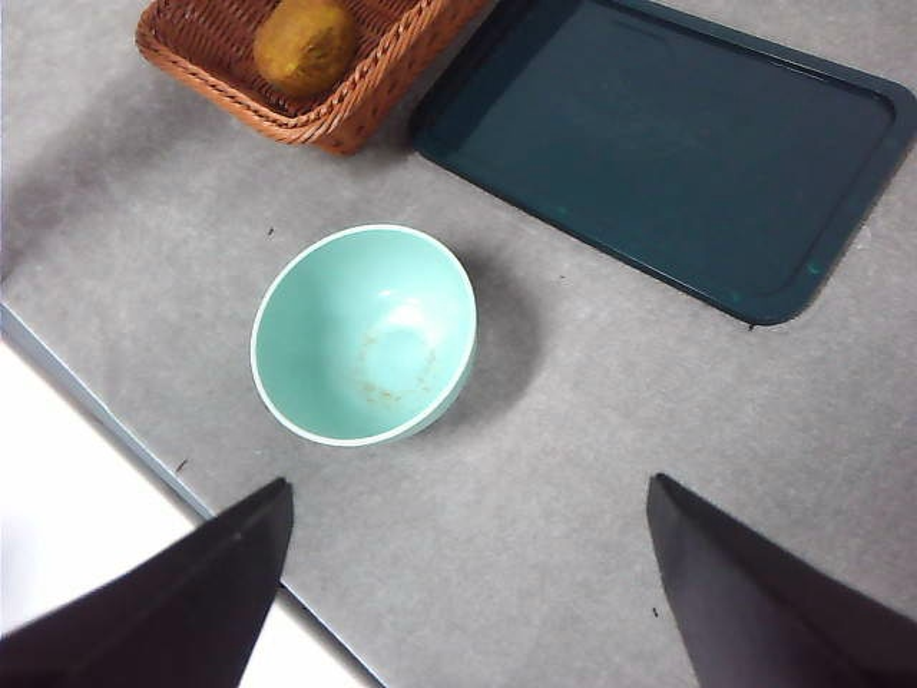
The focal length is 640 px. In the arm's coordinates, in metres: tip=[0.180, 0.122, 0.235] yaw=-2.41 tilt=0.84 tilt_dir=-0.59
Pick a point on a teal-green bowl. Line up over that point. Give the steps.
Teal-green bowl: at (364, 333)
Where the gripper would land: (583, 585)
Error right in the picture ≈ -0.115 m
Error up in the picture ≈ 0.137 m
Picture right, in the arm's axes = (cos(yaw), sin(yaw)) = (cos(-2.41), sin(-2.41)) = (-0.744, -0.668)
Picture up, in the arm's axes = (-sin(yaw), cos(yaw)) = (0.668, -0.744)
Move = error right × picture right + error up × picture up = -0.115 × (-0.744, -0.668) + 0.137 × (0.668, -0.744) = (0.177, -0.025) m
Target = tip + move = (0.180, 0.122) + (0.177, -0.025) = (0.357, 0.097) m
Distance to move = √(0.177² + (-0.025)²) = 0.179 m
Lined up before moving (within 0.02 m)? 0.179 ≥ 0.02, so no
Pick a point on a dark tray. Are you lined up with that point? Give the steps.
Dark tray: at (711, 154)
Where the gripper would land: (583, 585)
Error right in the picture ≈ 0.090 m
Error up in the picture ≈ 0.232 m
Picture right, in the arm's axes = (cos(yaw), sin(yaw)) = (cos(-2.41), sin(-2.41)) = (-0.744, -0.668)
Picture up, in the arm's axes = (-sin(yaw), cos(yaw)) = (0.668, -0.744)
Move = error right × picture right + error up × picture up = 0.090 × (-0.744, -0.668) + 0.232 × (0.668, -0.744) = (0.088, -0.233) m
Target = tip + move = (0.180, 0.122) + (0.088, -0.233) = (0.268, -0.111) m
Distance to move = √(0.088² + (-0.233)²) = 0.249 m
Lined up (within 0.02 m)? 0.249 ≥ 0.02, so no
